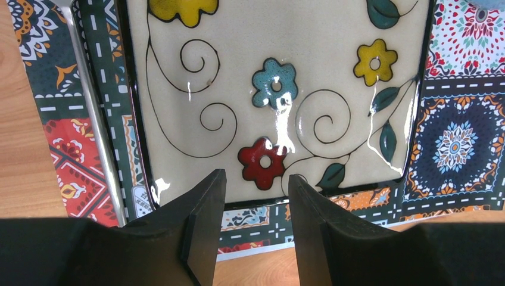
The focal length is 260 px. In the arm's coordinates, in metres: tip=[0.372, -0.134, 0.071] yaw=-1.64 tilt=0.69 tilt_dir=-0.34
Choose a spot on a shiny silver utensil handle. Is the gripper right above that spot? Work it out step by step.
Shiny silver utensil handle: at (99, 124)
Spot straight below the gripper: (243, 157)
Gap right in the picture: about -0.097 m
Gap up in the picture: about 0.025 m
Picture right, in the arm's axes = (cos(yaw), sin(yaw)) = (cos(-1.64), sin(-1.64)) = (-0.069, -0.998)
Picture up, in the arm's axes = (-sin(yaw), cos(yaw)) = (0.998, -0.069)
Move = gap right * picture right + gap up * picture up = -0.097 * (-0.069, -0.998) + 0.025 * (0.998, -0.069) = (0.032, 0.095) m
Goal = tip + move = (0.372, -0.134) + (0.032, 0.095) = (0.404, -0.039) m
Distance to move = sqrt(0.032^2 + 0.095^2) = 0.100 m
Lined up (within 0.02 m)? 0.100 >= 0.02, so no
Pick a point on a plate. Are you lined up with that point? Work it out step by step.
Plate: at (276, 83)
Spot straight below the gripper: (243, 157)
Gap right in the picture: about 0.023 m
Gap up in the picture: about 0.055 m
Picture right, in the arm's axes = (cos(yaw), sin(yaw)) = (cos(-1.64), sin(-1.64)) = (-0.069, -0.998)
Picture up, in the arm's axes = (-sin(yaw), cos(yaw)) = (0.998, -0.069)
Move = gap right * picture right + gap up * picture up = 0.023 * (-0.069, -0.998) + 0.055 * (0.998, -0.069) = (0.053, -0.027) m
Goal = tip + move = (0.372, -0.134) + (0.053, -0.027) = (0.425, -0.161) m
Distance to move = sqrt(0.053^2 + (-0.027)^2) = 0.059 m
Lined up (within 0.02 m)? 0.059 >= 0.02, so no
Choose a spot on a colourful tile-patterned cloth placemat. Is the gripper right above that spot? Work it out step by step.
Colourful tile-patterned cloth placemat: at (453, 183)
Spot straight below the gripper: (243, 157)
Gap right in the picture: about 0.217 m
Gap up in the picture: about -0.038 m
Picture right, in the arm's axes = (cos(yaw), sin(yaw)) = (cos(-1.64), sin(-1.64)) = (-0.069, -0.998)
Picture up, in the arm's axes = (-sin(yaw), cos(yaw)) = (0.998, -0.069)
Move = gap right * picture right + gap up * picture up = 0.217 * (-0.069, -0.998) + (-0.038) * (0.998, -0.069) = (-0.053, -0.214) m
Goal = tip + move = (0.372, -0.134) + (-0.053, -0.214) = (0.319, -0.348) m
Distance to move = sqrt((-0.053)^2 + (-0.214)^2) = 0.220 m
Lined up (within 0.02 m)? 0.220 >= 0.02, so no
